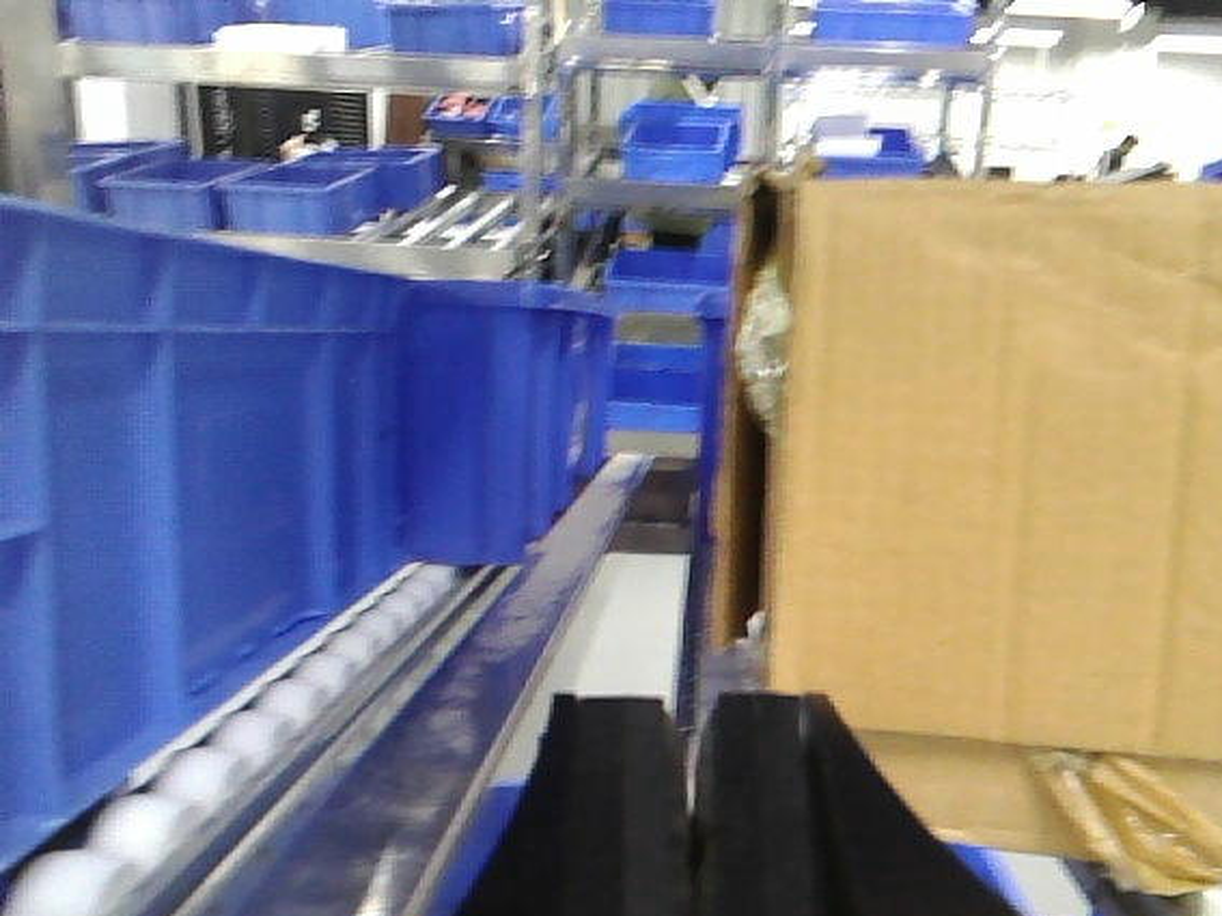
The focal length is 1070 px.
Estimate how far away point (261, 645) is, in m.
0.433
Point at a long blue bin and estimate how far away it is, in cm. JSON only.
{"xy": [259, 453], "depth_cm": 42.2}
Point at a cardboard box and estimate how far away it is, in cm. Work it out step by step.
Location: (1057, 453)
Edge pixels: (1070, 854), (1075, 186)
Span in pixels = √((1075 − 1070)² + (854 − 186)²) = 668 px
True span ≈ 19.5 cm
Depth = focal length × true span ÷ span in pixels = 1070 × 19.5 ÷ 668 = 31.2 cm
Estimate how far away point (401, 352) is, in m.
0.600
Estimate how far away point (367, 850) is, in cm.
26.0
